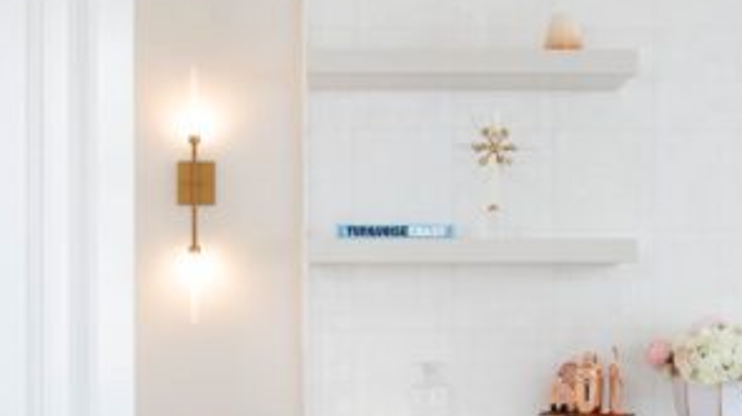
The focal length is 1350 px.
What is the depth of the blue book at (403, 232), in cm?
382.4
